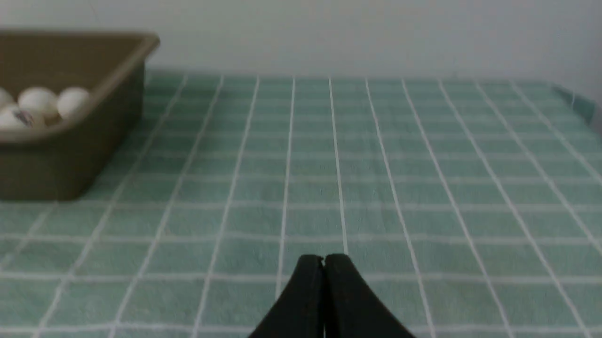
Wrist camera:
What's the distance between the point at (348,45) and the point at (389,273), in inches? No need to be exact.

Just about 14 in.

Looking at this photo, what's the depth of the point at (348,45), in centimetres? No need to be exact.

The camera is 56 cm from the point at (348,45).

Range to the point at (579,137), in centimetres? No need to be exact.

Looks like 45 cm.

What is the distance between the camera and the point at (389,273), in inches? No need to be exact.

I'd say 12 in.

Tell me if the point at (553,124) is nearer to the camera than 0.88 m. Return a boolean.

True

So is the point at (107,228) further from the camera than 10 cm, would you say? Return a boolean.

True

